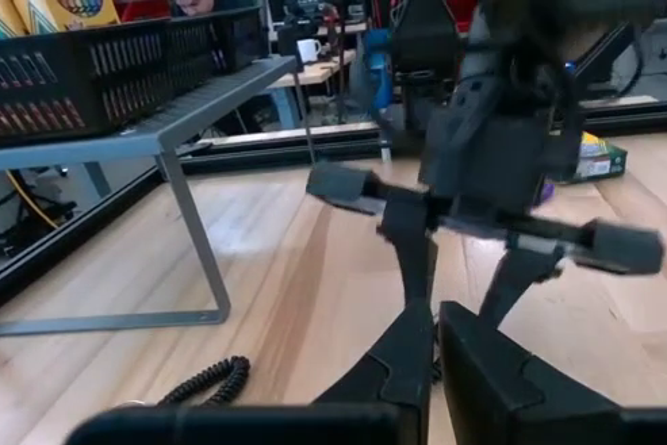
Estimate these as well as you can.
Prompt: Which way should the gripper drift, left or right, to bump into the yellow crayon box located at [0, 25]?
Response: Left

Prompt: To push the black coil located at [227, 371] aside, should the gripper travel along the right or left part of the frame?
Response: Left

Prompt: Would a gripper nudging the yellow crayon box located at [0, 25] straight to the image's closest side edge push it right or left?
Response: Left

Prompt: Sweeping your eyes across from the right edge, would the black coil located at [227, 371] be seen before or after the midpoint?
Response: After

